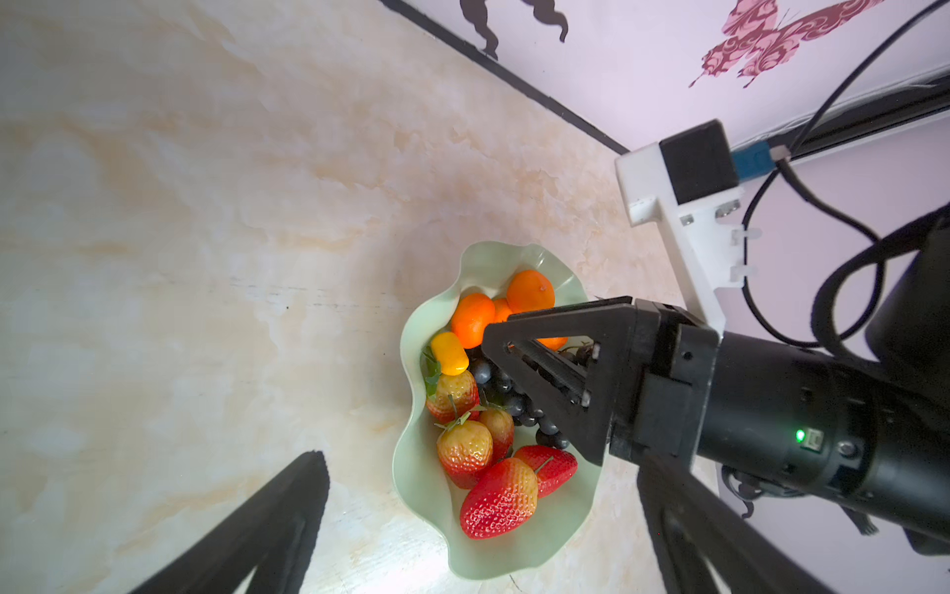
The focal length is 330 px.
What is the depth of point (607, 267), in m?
0.47
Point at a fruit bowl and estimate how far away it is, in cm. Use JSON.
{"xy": [480, 560], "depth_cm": 21.8}
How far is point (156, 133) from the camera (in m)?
0.19
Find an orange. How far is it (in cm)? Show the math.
Position in the image: (529, 289)
Opposite edges: (506, 294), (552, 287)
Size in the image = √((552 - 506)² + (294 - 287)²) = 47 px
True size ≈ 4.0 cm
Depth = focal length × true size / size in the image = 330 × 4.0 / 47 = 28.1 cm
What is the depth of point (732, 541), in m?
0.06
